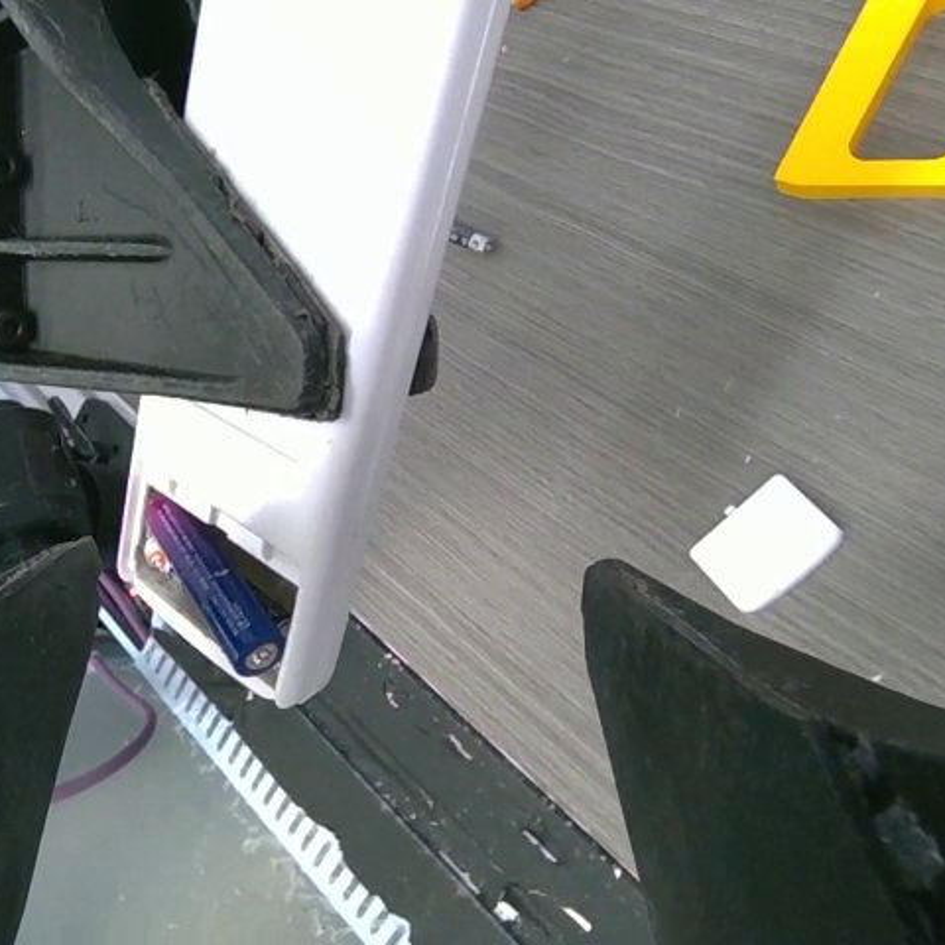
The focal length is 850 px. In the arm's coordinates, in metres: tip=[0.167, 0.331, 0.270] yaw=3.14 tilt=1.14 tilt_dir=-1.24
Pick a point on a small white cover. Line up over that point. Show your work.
Small white cover: pixel (762, 542)
Going straight down, the gripper lands at: (335, 571)
Offset right in the image: about 0.025 m
Offset up in the image: about 0.020 m
Image right, in the arm's axes = (cos(yaw), sin(yaw)) = (cos(3.14), sin(3.14)) = (-1.000, 0.002)
Image up, in the arm's axes = (-sin(yaw), cos(yaw)) = (-0.002, -1.000)
Move = offset right * image right + offset up * image up = 0.025 * (-1.000, 0.002) + 0.020 * (-0.002, -1.000) = (-0.025, -0.020) m
New position = tip + move = (0.167, 0.331) + (-0.025, -0.020) = (0.142, 0.311) m
Length of the move = sqrt((-0.025)^2 + (-0.020)^2) = 0.032 m
Lined up before the move (within 0.02 m)? 0.032 >= 0.02, so no
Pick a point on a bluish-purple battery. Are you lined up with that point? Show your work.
Bluish-purple battery: pixel (215, 585)
Going straight down, the gripper lands at: (335, 571)
Offset right in the image: about -0.026 m
Offset up in the image: about -0.002 m
Image right, in the arm's axes = (cos(yaw), sin(yaw)) = (cos(3.14), sin(3.14)) = (-1.000, 0.002)
Image up, in the arm's axes = (-sin(yaw), cos(yaw)) = (-0.002, -1.000)
Move = offset right * image right + offset up * image up = -0.026 * (-1.000, 0.002) + (-0.002) * (-0.002, -1.000) = (0.026, 0.002) m
New position = tip + move = (0.167, 0.331) + (0.026, 0.002) = (0.193, 0.333) m
Length of the move = sqrt(0.026^2 + 0.002^2) = 0.026 m
Lined up (within 0.02 m)? 0.026 >= 0.02, so no
